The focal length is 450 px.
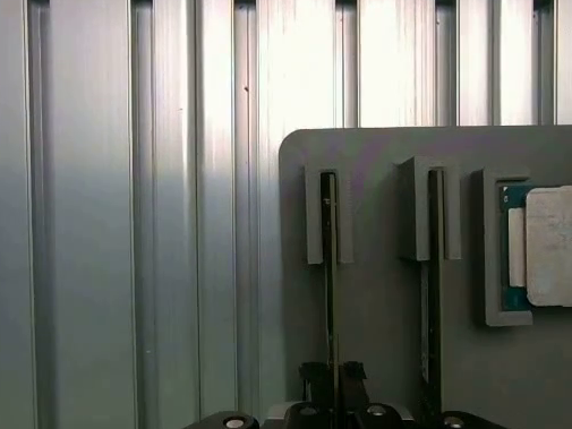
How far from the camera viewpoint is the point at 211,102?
17.8 cm

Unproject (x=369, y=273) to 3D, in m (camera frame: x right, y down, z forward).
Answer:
(0.031, 0.022, 0.165)

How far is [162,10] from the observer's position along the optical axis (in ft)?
0.590

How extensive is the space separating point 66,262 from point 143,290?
32 millimetres

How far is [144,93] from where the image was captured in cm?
18.0

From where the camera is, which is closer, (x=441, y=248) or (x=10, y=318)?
(x=441, y=248)

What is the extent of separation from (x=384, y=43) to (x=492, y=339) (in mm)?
122

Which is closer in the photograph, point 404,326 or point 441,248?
point 441,248

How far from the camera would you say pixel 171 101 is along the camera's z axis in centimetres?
17.9

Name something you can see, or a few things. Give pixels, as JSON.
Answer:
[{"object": "ram", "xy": [333, 284]}]

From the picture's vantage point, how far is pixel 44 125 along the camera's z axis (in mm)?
179

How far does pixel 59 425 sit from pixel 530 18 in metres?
0.245

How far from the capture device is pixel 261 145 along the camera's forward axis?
0.176 metres

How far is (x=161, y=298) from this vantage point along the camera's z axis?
0.174 m

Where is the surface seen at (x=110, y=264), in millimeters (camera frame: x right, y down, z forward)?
(-68, 19, 175)

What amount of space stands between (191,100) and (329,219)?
0.076m

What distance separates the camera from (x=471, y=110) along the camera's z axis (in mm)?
175
